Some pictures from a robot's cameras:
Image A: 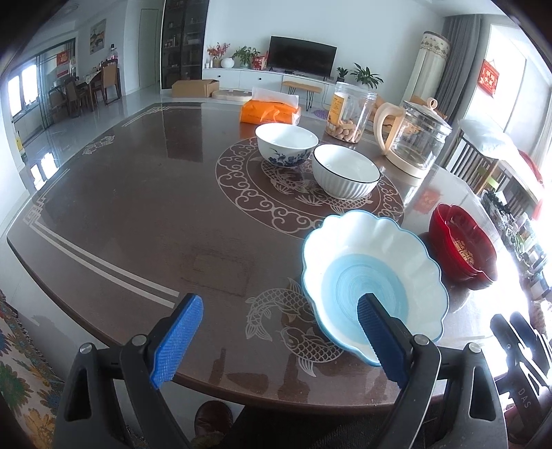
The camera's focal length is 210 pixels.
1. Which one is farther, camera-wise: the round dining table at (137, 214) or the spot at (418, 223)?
the spot at (418, 223)
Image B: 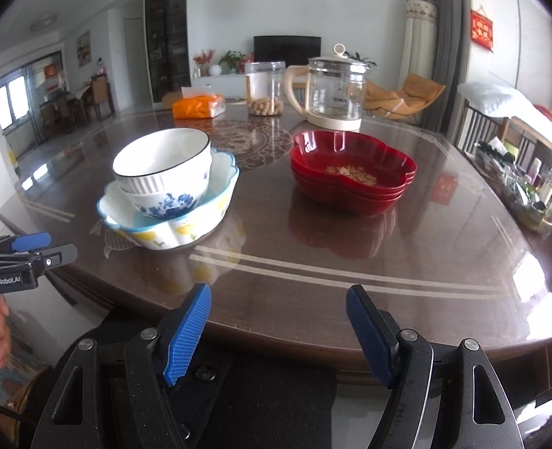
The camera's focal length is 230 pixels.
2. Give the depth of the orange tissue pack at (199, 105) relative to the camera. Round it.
0.59 m
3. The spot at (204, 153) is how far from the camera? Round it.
0.21 m
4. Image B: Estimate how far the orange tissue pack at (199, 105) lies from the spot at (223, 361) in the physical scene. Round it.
0.64 m
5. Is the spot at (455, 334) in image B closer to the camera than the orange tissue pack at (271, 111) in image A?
yes
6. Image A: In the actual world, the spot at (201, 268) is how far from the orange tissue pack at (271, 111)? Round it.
0.43 m
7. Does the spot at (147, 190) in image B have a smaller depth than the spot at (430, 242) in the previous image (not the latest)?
yes
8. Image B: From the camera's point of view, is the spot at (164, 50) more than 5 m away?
no
